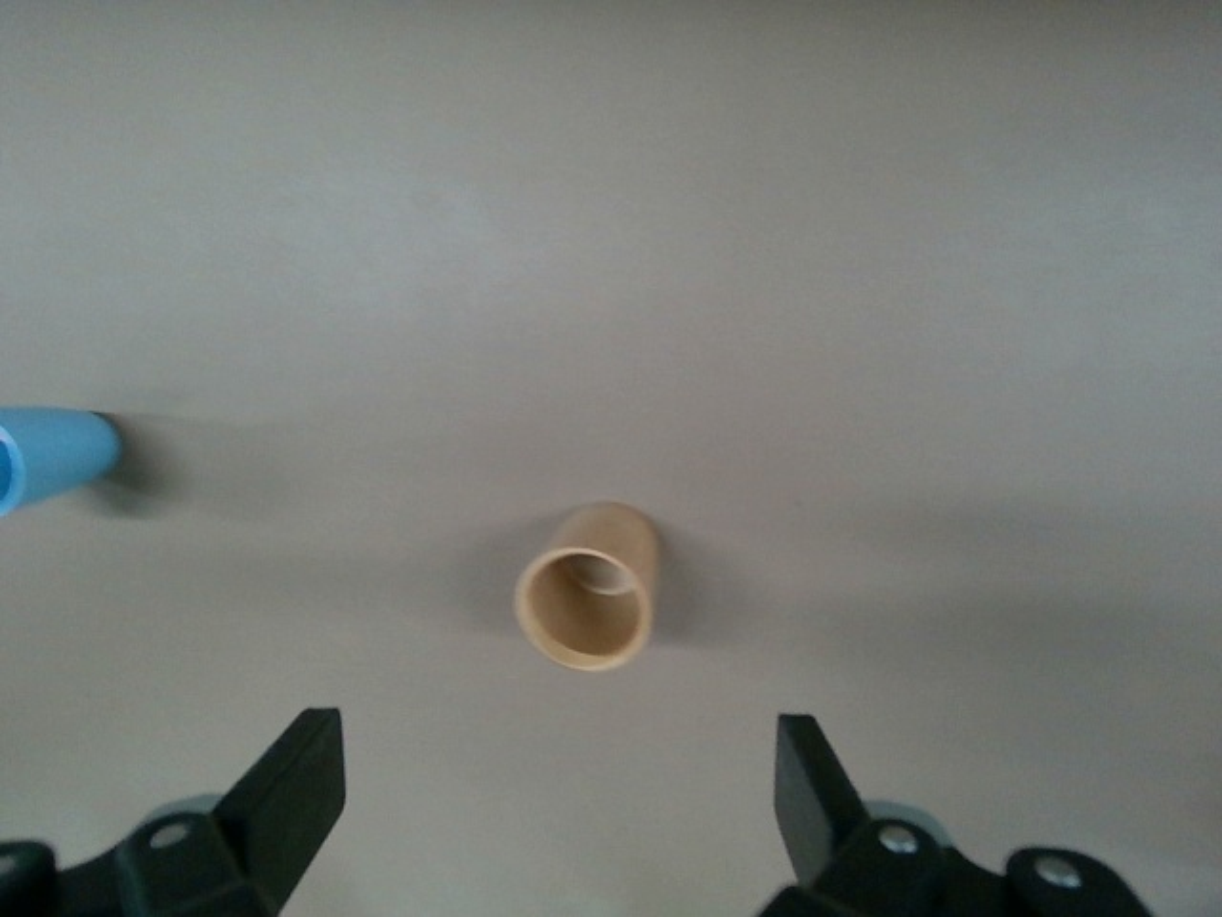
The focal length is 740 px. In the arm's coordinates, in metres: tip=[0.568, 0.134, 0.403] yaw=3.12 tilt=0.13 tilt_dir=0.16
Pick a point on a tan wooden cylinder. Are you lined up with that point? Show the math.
Tan wooden cylinder: pixel (583, 602)
Going straight down, the gripper lands at: (662, 465)
Gap right in the image ~ -0.057 m
Gap up in the image ~ -0.097 m
Image right, in the arm's axes = (cos(yaw), sin(yaw)) = (cos(3.12), sin(3.12)) = (-1.000, 0.022)
Image up, in the arm's axes = (-sin(yaw), cos(yaw)) = (-0.022, -1.000)
Move = gap right * image right + gap up * image up = -0.057 * (-1.000, 0.022) + (-0.097) * (-0.022, -1.000) = (0.059, 0.096) m
Goal = tip + move = (0.568, 0.134) + (0.059, 0.096) = (0.627, 0.230) m
Length of the move = sqrt(0.059**2 + 0.096**2) = 0.113 m
Lined up (within 0.02 m)? 0.113 >= 0.02, so no
